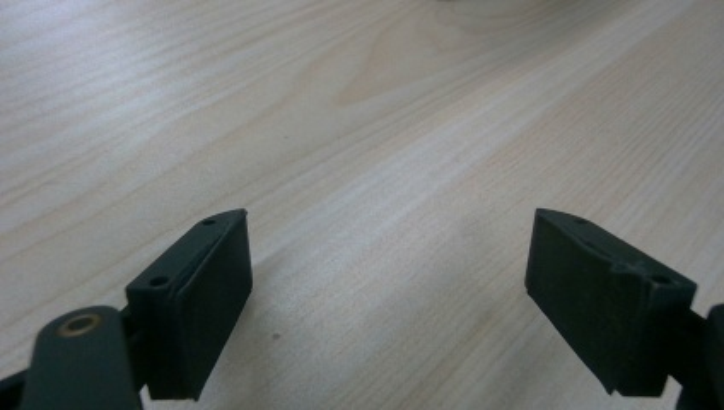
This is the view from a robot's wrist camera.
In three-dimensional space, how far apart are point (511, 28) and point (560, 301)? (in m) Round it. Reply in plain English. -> Point (511, 28) and point (560, 301) are 0.15 meters apart.
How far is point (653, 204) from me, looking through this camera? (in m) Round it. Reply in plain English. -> The estimated depth of point (653, 204) from the camera is 0.14 meters.
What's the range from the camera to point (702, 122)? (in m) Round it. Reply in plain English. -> Seen from the camera, point (702, 122) lies at a depth of 0.16 meters.
